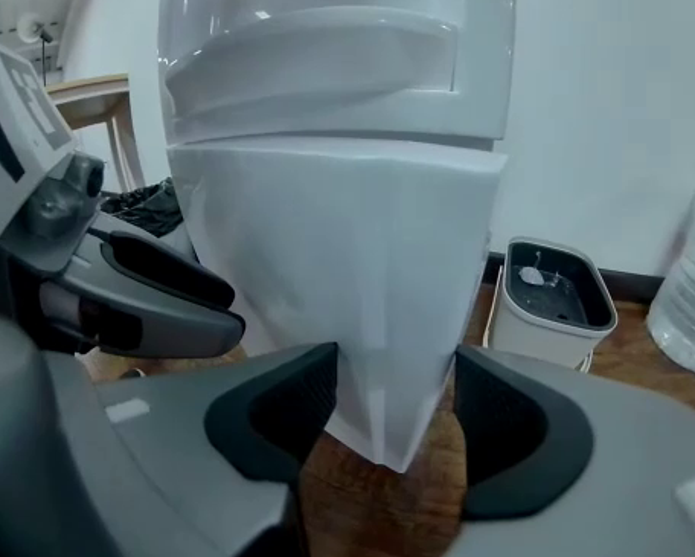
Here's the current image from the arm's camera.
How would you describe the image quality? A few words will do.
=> Wide-angle distortion, slightly soft, cool-toned light
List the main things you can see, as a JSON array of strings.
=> ["glossy white appliance", "open gripper jaws with black pads", "second robot gripper", "pale bin with a dark inside", "clear plastic bottle", "wooden table", "crumpled black material", "brown wood-look floor", "white wall"]
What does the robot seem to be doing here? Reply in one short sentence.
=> It seems to be approaching a glossy white appliance with its gripper open.
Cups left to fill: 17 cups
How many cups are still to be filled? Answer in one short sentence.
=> There are 17 cups left to fill.
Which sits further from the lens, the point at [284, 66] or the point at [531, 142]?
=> the point at [531, 142]
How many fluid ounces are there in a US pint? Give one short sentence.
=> A US pint is 16 US fluid ounces.
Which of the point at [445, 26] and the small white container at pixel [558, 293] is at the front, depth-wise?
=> the point at [445, 26]
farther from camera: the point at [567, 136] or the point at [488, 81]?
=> the point at [567, 136]
